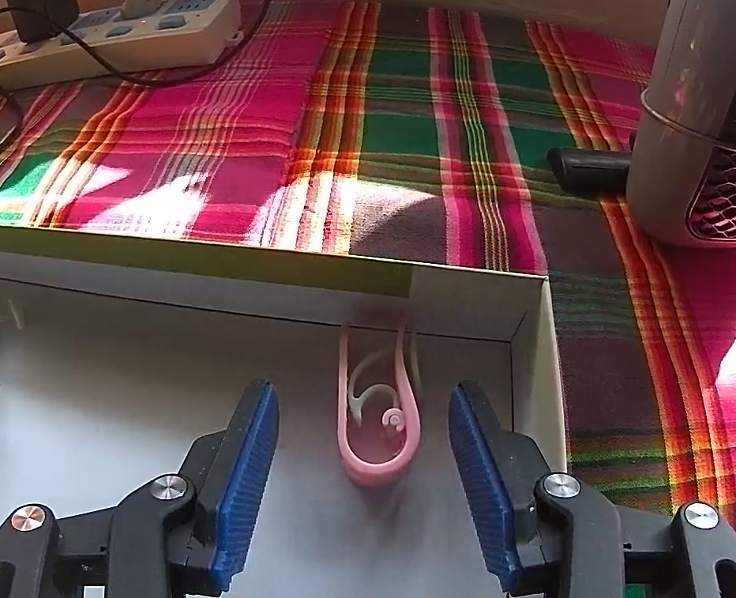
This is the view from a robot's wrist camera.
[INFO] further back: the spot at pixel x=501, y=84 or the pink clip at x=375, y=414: spot at pixel x=501, y=84
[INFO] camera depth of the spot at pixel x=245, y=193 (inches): 8
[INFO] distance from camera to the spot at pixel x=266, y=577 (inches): 4
